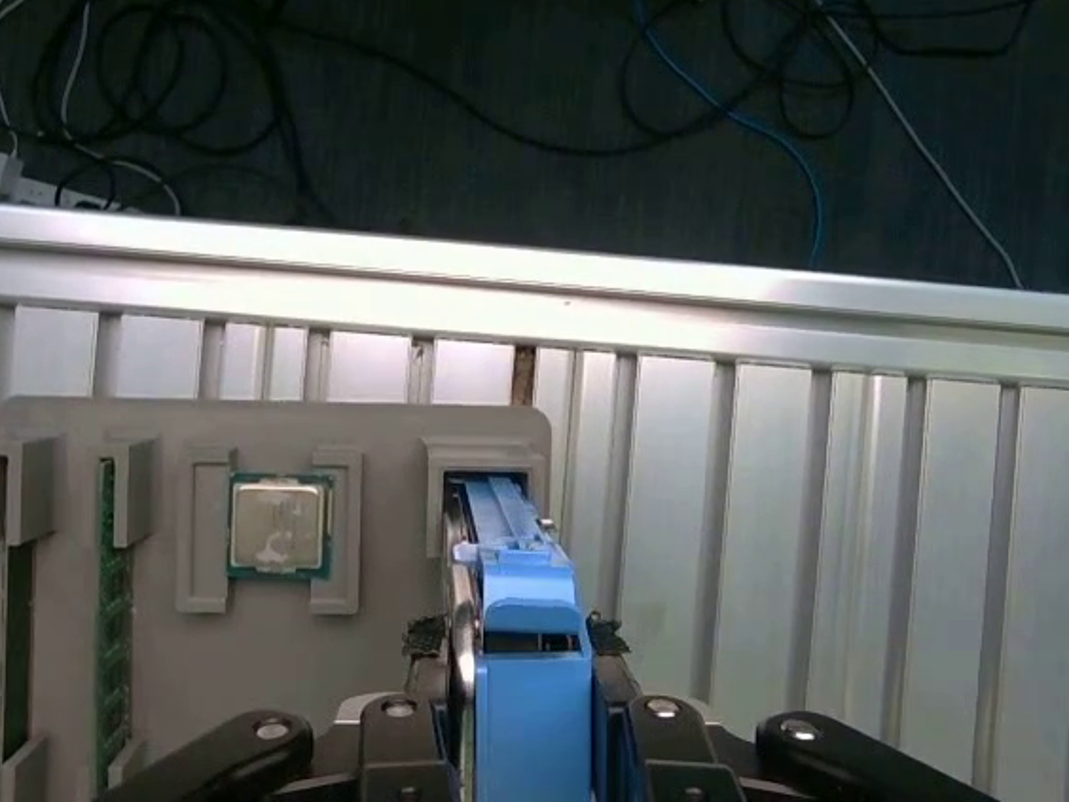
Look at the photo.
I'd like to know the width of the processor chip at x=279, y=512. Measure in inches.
1.3 inches
